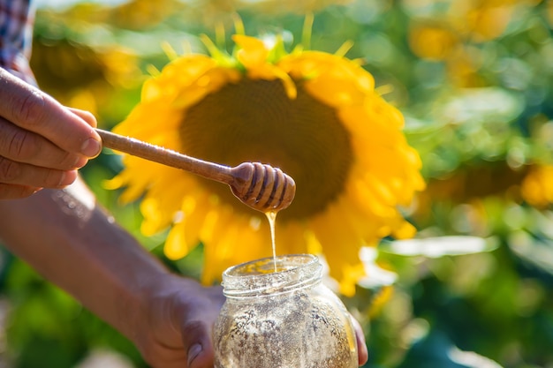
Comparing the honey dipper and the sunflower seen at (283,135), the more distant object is the sunflower.
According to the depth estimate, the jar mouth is 82.9cm from the camera.
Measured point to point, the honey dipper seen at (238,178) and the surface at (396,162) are 27.0cm apart.
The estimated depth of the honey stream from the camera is 87.2cm.
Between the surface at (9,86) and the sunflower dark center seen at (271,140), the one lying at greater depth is the sunflower dark center seen at (271,140).
